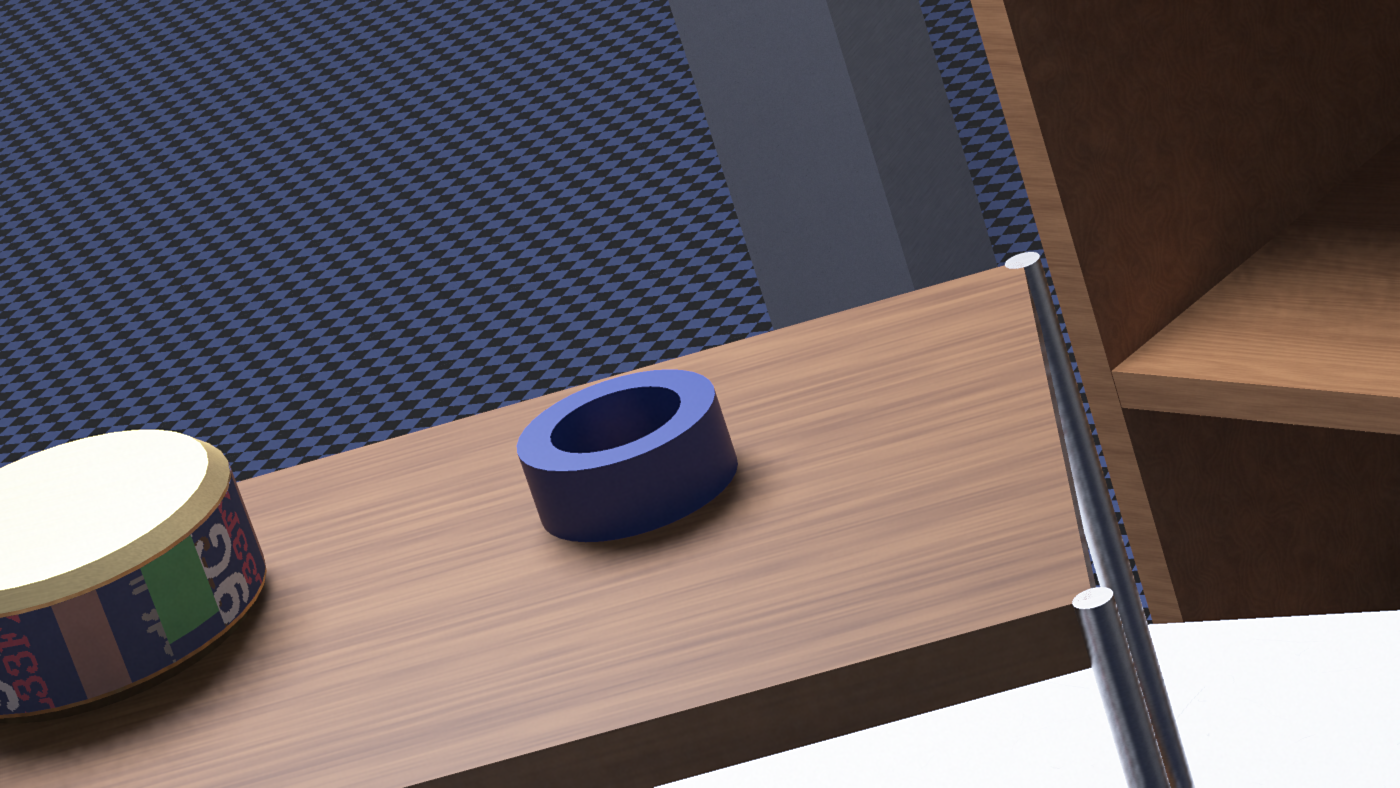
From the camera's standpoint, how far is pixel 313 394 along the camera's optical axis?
4.420 meters

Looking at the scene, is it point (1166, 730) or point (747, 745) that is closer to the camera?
point (747, 745)

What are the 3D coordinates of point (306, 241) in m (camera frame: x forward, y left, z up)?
(4.784, 0.390, 0.151)

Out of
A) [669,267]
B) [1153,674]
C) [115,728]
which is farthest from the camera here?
[669,267]

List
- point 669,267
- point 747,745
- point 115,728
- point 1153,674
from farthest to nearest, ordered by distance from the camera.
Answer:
point 669,267
point 1153,674
point 115,728
point 747,745

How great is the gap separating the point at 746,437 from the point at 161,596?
5.67 inches

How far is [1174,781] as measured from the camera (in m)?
1.244

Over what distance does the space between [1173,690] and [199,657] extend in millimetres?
450

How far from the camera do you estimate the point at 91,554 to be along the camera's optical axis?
1.105 m

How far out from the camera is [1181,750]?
4.076ft

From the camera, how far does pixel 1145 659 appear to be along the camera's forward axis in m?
1.230

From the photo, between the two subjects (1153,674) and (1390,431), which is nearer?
(1153,674)

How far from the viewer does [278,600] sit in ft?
3.734

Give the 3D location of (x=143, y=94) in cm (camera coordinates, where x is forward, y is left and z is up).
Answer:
(535.5, 61.8, 33.3)

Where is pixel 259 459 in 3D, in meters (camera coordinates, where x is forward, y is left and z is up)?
(4.320, 0.395, -0.059)

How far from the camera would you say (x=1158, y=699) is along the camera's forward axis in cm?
123.5

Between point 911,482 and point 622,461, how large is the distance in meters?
0.067

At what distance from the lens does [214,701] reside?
3.605ft

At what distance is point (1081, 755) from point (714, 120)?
2.343m

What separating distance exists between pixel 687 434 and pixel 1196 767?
1.231 ft

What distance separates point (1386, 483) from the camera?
2.122 meters

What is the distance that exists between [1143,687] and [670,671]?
22.3cm

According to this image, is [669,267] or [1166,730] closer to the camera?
[1166,730]
